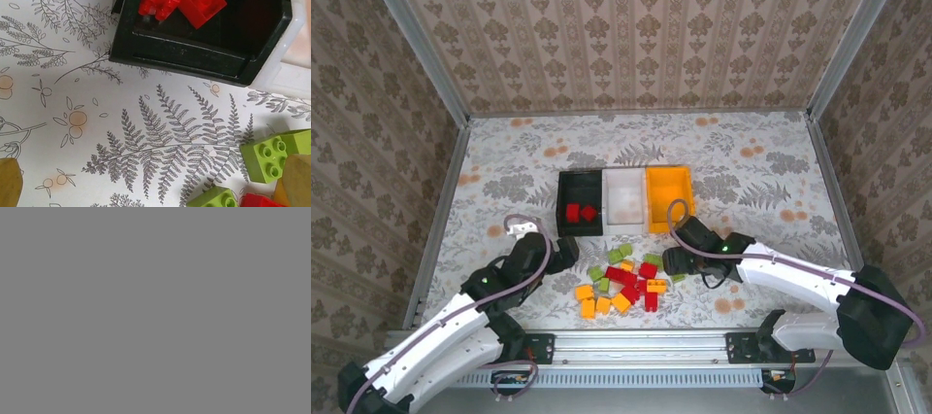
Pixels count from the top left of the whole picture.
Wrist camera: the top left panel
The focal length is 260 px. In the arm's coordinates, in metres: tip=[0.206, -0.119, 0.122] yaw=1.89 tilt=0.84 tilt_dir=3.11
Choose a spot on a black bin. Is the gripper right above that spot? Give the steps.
Black bin: pixel (198, 54)
Spot straight below the gripper: (97, 164)
Error right in the image ≈ 0.065 m
Error up in the image ≈ 0.079 m
Image right, in the arm's axes = (cos(yaw), sin(yaw)) = (cos(1.89), sin(1.89)) = (-0.314, 0.949)
Image up, in the arm's axes = (-sin(yaw), cos(yaw)) = (-0.949, -0.314)
Move = error right * image right + error up * image up = 0.065 * (-0.314, 0.949) + 0.079 * (-0.949, -0.314) = (-0.095, 0.037) m
Target = tip + move = (0.206, -0.119) + (-0.095, 0.037) = (0.111, -0.082) m
Length of the move = sqrt((-0.095)^2 + 0.037^2) = 0.102 m
Lined up (within 0.02 m)? 0.102 >= 0.02, so no
